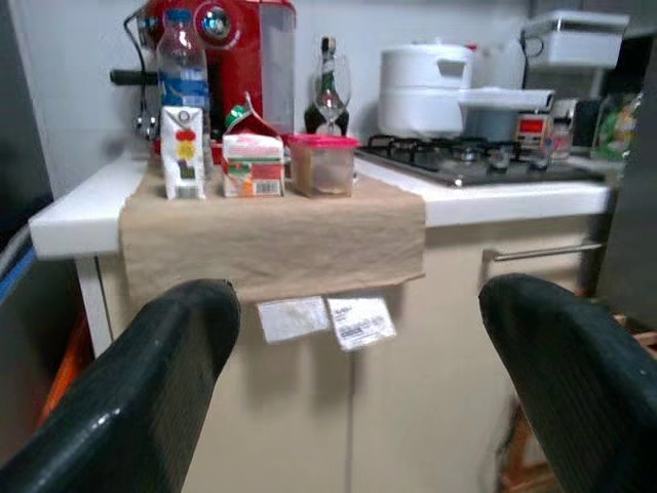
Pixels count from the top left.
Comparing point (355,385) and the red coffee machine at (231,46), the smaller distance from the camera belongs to point (355,385).
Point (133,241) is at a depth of 37.9 centimetres.
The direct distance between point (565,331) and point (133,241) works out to 38.3 centimetres.
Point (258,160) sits 44.8 centimetres from the camera.
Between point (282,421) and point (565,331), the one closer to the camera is point (565,331).
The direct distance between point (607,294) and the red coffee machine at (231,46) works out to 67.7 centimetres.
